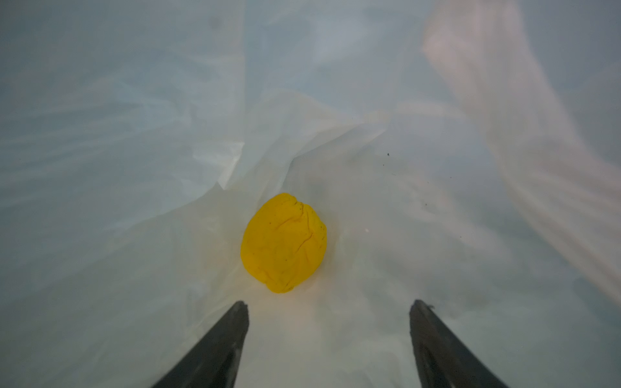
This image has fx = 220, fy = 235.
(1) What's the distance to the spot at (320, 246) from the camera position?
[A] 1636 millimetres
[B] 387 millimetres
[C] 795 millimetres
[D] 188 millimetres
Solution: [D] 188 millimetres
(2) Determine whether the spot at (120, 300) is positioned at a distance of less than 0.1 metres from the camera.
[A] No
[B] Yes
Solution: [A] No
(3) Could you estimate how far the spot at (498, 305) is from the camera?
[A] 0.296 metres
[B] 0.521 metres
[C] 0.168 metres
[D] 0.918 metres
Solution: [C] 0.168 metres
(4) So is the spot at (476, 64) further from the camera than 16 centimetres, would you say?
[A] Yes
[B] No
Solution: [A] Yes
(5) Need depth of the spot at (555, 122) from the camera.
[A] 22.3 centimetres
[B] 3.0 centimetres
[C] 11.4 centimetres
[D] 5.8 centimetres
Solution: [A] 22.3 centimetres
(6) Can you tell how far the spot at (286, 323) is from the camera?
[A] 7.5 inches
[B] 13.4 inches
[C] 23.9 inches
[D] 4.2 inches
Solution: [A] 7.5 inches
